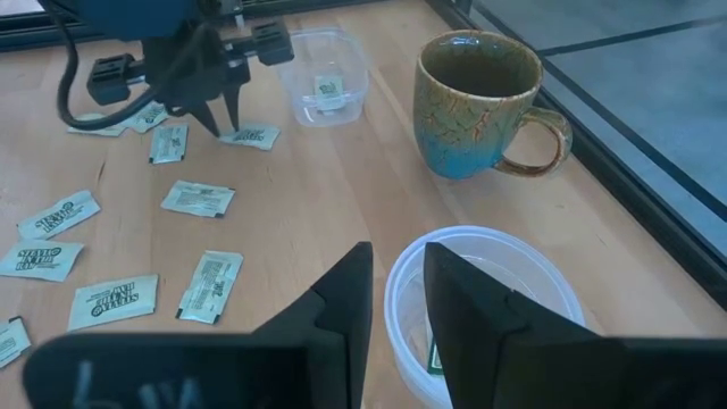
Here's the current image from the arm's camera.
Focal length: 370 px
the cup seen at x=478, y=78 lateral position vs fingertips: right by 9.9 centimetres
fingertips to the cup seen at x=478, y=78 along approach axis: 26.7 centimetres
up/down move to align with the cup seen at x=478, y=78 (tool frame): up by 4.4 centimetres
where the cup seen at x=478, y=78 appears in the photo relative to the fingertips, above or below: above
